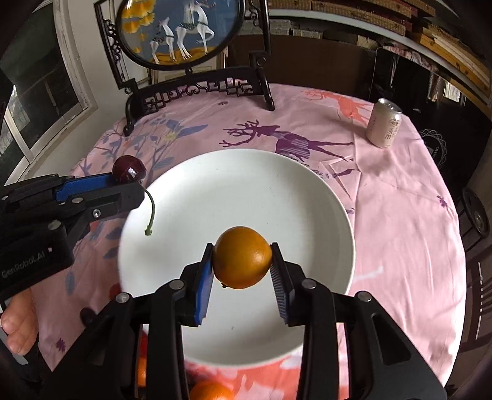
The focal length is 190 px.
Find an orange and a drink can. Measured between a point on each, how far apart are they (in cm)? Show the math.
Orange: at (241, 260), depth ≈ 9.5 cm
Drink can: at (385, 120), depth ≈ 25.3 cm
Gap across the image ≈ 31.8 cm
Depth gap = 25.3 - 9.5 = 15.8 cm
Straight-line distance = sqrt(gap across the image^2 + depth gap^2) = sqrt(31.8^2 + 15.8^2) = 35.5 cm
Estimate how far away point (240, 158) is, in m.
0.254
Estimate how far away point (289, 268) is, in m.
0.090
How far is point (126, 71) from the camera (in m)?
0.929
